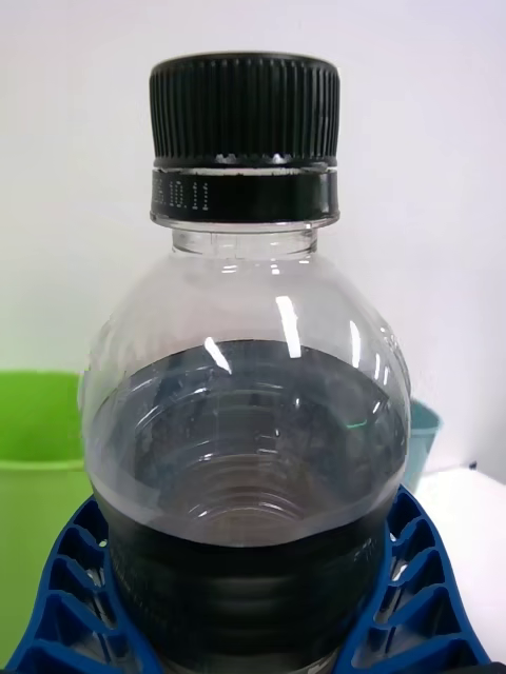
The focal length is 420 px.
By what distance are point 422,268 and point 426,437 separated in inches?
10.84

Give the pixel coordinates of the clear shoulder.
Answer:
(248, 317)

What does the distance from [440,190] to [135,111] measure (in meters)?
0.415

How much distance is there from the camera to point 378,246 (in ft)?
1.788

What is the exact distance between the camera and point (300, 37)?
1.406 feet

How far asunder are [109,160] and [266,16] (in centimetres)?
21.9

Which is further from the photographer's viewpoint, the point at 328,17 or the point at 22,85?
the point at 328,17

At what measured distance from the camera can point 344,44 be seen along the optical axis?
1.472 ft

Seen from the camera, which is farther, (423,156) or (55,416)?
(423,156)

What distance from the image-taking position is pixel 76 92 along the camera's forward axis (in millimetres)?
355

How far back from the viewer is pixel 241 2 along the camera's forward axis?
1.307ft

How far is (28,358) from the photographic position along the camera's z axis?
1.203 feet

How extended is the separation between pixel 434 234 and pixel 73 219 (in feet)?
1.576

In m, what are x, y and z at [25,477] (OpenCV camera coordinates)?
(-0.129, 0.079, 0.235)

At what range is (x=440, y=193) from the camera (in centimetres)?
57.1

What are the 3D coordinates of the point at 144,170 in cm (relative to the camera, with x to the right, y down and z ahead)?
(-9.9, -15.7, 38.2)

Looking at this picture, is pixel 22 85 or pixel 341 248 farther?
pixel 341 248

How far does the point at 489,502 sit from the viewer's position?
78.3cm
